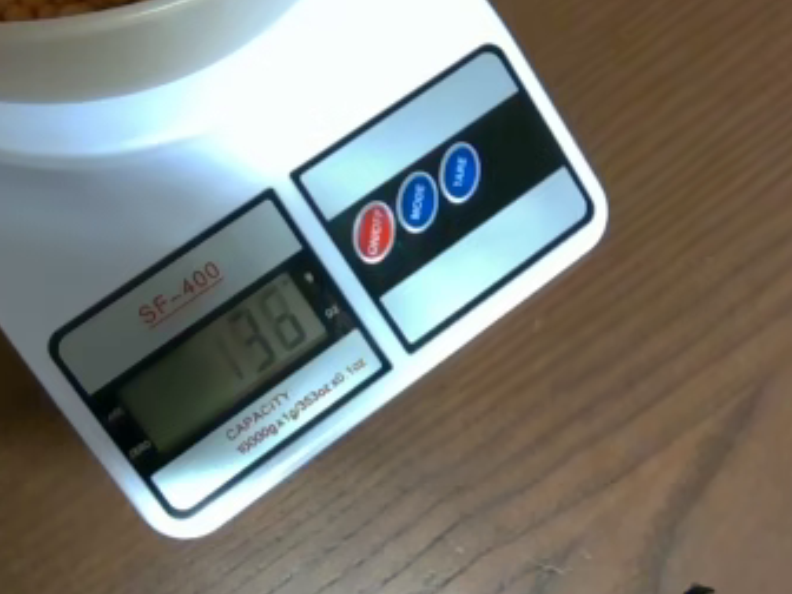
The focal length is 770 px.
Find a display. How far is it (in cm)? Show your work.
Location: (239, 354)
Endpoints: (139, 423), (308, 303)
Apparent span = √((308 - 139)² + (423 - 303)²) = 207 px
Physical span ≈ 5.2 cm
Depth = focal length × physical span / apparent span = 770 × 5.2 / 207 = 19.3 cm
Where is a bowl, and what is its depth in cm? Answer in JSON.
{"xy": [107, 53], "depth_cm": 11.1}
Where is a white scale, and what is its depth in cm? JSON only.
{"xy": [239, 239], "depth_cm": 19.2}
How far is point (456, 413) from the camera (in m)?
0.217
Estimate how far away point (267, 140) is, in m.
0.194
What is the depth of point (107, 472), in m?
0.201
